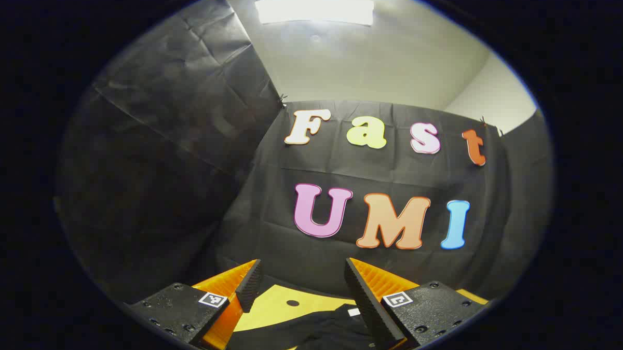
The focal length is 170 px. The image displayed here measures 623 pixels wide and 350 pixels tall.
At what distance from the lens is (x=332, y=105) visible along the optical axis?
1051mm

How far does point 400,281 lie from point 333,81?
1.327 m

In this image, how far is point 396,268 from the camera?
54.5 centimetres

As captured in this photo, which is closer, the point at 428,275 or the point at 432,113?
the point at 428,275

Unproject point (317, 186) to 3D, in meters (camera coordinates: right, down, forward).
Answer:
(0.030, 0.068, 0.821)

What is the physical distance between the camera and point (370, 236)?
63.6cm

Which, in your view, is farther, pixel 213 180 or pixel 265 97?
pixel 265 97

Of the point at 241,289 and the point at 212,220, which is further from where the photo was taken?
the point at 212,220

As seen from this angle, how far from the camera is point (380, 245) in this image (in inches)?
24.03

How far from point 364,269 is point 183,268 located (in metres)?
0.785

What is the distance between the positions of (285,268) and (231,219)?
1.389 ft

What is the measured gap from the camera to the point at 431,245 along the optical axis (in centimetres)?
53.9

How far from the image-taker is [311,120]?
3.455ft

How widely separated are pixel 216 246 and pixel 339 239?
670mm

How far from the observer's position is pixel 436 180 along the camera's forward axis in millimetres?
626

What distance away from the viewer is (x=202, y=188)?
1.985 feet

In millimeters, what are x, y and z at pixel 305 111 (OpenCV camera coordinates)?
(-40, -519, 1108)

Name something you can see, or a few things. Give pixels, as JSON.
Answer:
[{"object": "yellow table", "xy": [274, 309]}, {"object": "black garment", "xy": [311, 335]}]
